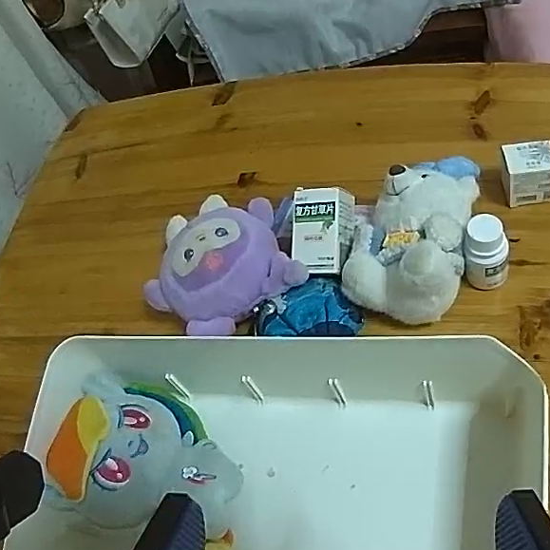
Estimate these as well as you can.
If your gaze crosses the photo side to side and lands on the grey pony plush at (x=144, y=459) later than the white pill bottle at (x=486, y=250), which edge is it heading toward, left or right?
left

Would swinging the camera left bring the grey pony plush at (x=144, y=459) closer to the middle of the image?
yes

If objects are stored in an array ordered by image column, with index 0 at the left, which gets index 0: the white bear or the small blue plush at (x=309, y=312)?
the small blue plush

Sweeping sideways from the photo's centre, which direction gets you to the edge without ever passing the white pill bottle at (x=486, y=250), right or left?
left

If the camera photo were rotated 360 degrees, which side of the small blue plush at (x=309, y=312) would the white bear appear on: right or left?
right

